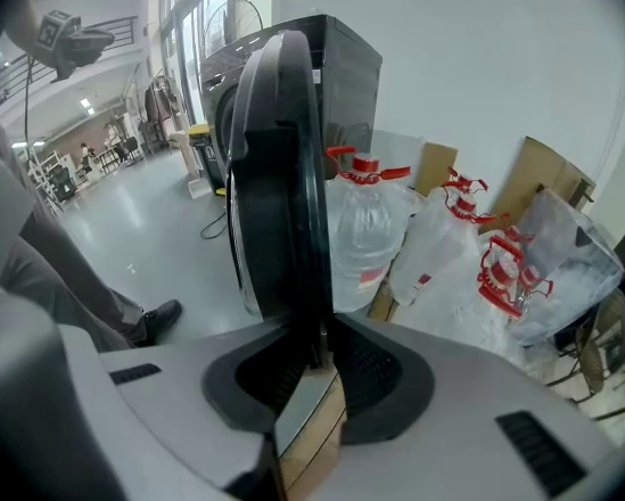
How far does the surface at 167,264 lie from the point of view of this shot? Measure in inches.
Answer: 32.4 in
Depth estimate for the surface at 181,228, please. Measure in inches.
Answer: 40.0 in
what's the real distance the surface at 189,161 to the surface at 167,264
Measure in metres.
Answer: 1.197 m
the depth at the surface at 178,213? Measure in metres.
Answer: 1.122 m
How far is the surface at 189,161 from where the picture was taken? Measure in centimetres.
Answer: 139.3 cm
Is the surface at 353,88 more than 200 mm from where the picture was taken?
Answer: yep
